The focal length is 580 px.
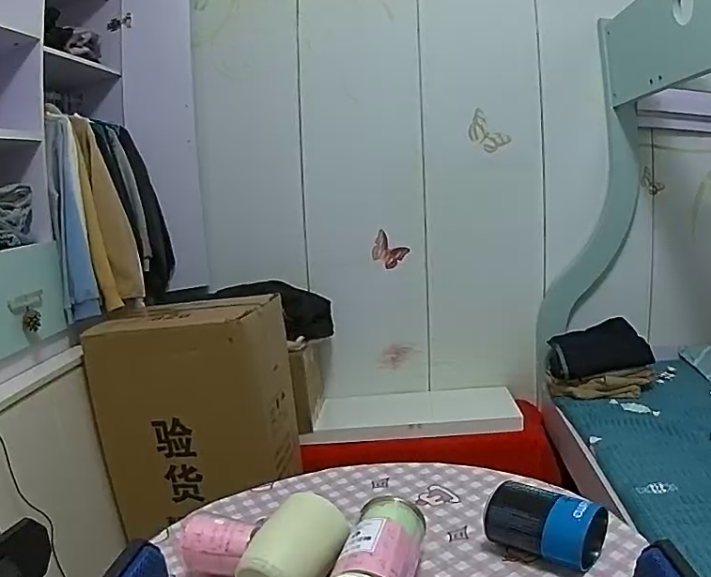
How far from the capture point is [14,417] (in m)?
1.052

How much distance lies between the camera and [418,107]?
1887 millimetres

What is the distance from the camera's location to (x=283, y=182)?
6.426 ft

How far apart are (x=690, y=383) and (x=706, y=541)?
948mm

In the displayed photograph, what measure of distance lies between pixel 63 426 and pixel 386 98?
1405 mm

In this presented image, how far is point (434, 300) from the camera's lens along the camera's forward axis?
1.978 m

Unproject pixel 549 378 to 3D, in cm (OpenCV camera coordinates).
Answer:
(63.4, 28.4, 180.2)

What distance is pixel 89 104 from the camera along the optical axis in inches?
73.15

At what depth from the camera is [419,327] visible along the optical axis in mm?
1995

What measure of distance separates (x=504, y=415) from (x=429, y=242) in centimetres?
62.9

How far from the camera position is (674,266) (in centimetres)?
187.2

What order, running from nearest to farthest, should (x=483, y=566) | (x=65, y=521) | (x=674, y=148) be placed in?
1. (x=483, y=566)
2. (x=65, y=521)
3. (x=674, y=148)

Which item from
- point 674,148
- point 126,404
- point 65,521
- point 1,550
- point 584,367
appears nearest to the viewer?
point 1,550

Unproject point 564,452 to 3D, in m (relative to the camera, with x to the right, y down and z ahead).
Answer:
(0.624, 0.481, 1.605)

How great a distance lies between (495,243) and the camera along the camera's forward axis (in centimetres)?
193.2

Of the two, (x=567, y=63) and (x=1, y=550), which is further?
(x=567, y=63)

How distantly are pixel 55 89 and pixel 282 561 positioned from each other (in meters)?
1.860

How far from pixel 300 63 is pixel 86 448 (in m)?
1.389

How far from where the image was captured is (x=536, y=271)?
193.4 cm

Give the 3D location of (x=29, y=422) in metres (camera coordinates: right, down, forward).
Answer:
(-0.716, 0.263, 1.096)

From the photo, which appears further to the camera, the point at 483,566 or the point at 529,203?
the point at 529,203

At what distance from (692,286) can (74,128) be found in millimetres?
2104

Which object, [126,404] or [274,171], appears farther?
[274,171]
